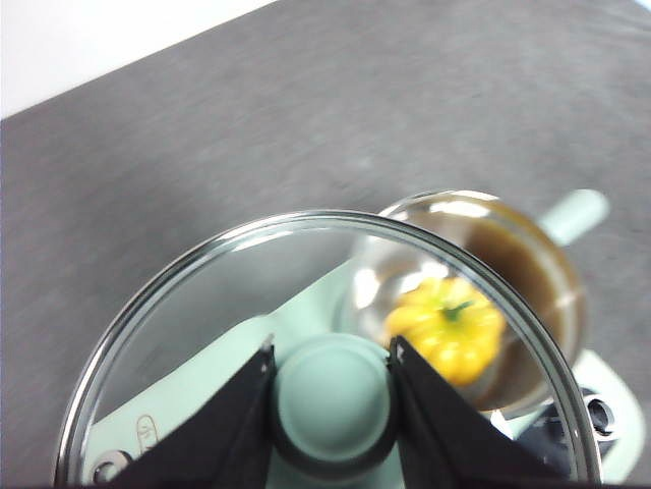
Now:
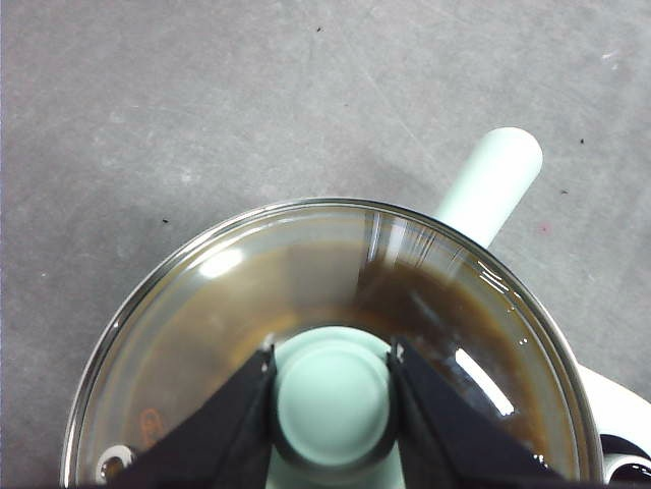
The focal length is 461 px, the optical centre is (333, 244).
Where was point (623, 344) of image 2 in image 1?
[622, 365]
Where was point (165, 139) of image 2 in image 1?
[354, 135]
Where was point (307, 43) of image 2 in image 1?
[463, 103]
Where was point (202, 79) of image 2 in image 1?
[387, 105]
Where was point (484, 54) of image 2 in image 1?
[586, 151]
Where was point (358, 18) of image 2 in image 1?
[503, 98]
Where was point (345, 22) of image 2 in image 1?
[493, 98]
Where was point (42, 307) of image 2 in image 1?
[258, 211]
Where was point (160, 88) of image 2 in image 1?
[358, 102]
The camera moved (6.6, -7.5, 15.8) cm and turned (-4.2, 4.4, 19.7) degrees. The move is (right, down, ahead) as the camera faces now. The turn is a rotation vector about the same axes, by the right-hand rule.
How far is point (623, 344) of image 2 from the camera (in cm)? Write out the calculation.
Same point in image 1: (622, 365)
Lens distortion: small
Without the rotation = (622, 365) rotated by (4.2, -4.4, -19.7) degrees = (590, 233)
Parallax in y = 233 - 344 = -111 px
Pixels from centre = 233 - 244 = -11 px
Depth = (focal length × move down - pixels from centre × move ahead) / parallax = (461 × (-7.5) - (-11) × 15.8) / (-111) = (-3457.5 - (-173.8)) / (-111) = -3283.7 / (-111) = 29.6 cm
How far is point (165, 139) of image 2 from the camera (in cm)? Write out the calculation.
Same point in image 1: (354, 135)
Lens distortion: small
Without the rotation = (354, 135) rotated by (4.2, -4.4, -19.7) degrees = (275, 104)
Parallax in x = 275 - 165 = 110 px
Pixels from centre = 275 - 333 = -58 px
Depth = (focal length × move right - pixels from centre × move ahead) / parallax = (461 × 6.6 - (-58) × 15.8) / 110 = (3042.6 - (-916.4)) / 110 = 3959 / 110 = 36.0 cm
